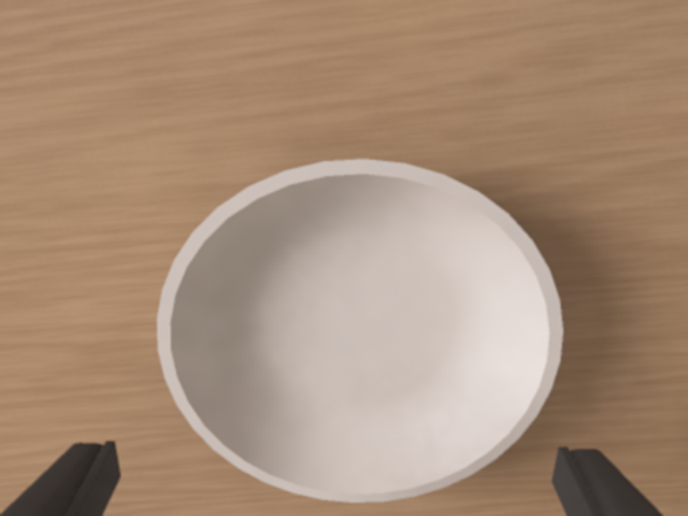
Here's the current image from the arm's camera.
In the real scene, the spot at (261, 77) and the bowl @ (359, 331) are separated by 0.065 meters, point to point.
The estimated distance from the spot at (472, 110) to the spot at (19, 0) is 0.097 meters.
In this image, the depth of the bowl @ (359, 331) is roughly 0.148 meters.
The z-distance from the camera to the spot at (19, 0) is 0.121 meters.
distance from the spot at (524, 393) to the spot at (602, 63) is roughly 0.076 meters
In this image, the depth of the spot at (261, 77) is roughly 0.127 meters.
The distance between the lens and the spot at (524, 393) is 0.141 meters.
